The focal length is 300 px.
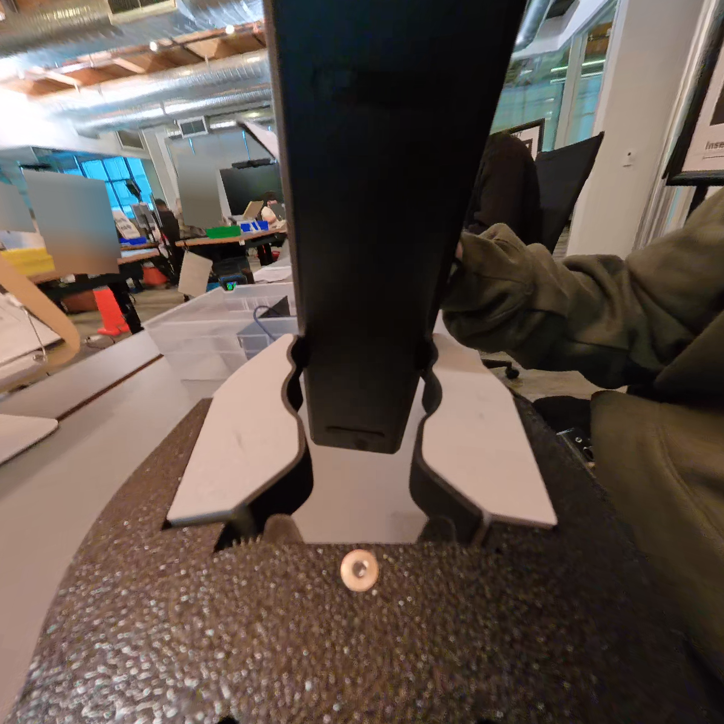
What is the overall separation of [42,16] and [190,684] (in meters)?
5.360

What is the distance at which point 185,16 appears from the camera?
9.017 feet

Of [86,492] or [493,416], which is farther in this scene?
[86,492]

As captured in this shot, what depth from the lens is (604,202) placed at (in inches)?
128.52

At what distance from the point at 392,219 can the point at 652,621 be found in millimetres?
95

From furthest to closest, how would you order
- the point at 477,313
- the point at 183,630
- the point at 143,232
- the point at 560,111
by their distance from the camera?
the point at 143,232 > the point at 560,111 > the point at 477,313 > the point at 183,630

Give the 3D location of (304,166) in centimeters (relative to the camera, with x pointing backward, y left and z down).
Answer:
(-7.9, 1.5, -5.0)

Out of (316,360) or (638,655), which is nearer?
(638,655)

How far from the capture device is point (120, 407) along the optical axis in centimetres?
43.7

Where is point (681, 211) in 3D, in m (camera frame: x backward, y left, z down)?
(-2.806, -2.955, -1.388)

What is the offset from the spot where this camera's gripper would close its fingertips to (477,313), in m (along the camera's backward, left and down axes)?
(-0.152, -0.113, -0.037)

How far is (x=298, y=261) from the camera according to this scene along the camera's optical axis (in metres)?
0.097

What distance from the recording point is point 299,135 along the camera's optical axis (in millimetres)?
74

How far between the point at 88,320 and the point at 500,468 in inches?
186.05

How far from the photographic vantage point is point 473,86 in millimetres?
64

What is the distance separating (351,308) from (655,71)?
458.7 centimetres

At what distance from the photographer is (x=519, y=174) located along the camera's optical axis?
0.956 meters

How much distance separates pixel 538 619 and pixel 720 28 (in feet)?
3.073

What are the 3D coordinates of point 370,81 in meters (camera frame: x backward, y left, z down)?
(-0.066, -0.002, -0.061)

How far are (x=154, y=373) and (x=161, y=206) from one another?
383.5 centimetres

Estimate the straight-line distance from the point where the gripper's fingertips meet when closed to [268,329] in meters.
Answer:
0.302

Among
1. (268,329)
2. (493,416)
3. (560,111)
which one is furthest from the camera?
(560,111)

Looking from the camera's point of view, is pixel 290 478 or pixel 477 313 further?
pixel 477 313

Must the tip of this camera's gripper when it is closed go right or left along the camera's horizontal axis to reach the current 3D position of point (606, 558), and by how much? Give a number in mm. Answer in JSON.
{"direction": "right", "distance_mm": 44}

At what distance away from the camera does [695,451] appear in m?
0.221

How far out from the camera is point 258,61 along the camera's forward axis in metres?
4.557

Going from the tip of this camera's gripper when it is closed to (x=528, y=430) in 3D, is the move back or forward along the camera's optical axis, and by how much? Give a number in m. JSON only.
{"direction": "back", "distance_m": 0.064}
